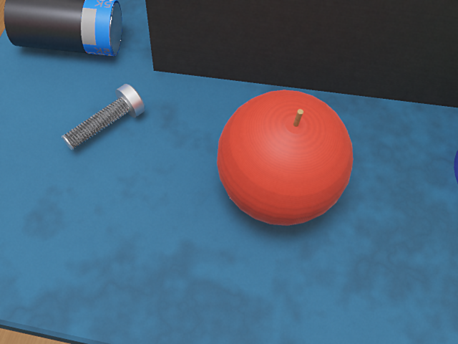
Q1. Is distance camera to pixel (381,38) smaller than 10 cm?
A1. No.

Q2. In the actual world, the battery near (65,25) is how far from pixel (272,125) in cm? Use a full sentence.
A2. The direct distance between the battery near (65,25) and pixel (272,125) works out to 14.4 cm.

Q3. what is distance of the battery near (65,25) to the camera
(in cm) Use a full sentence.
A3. The battery near (65,25) has a depth from the camera of 27.0 cm.

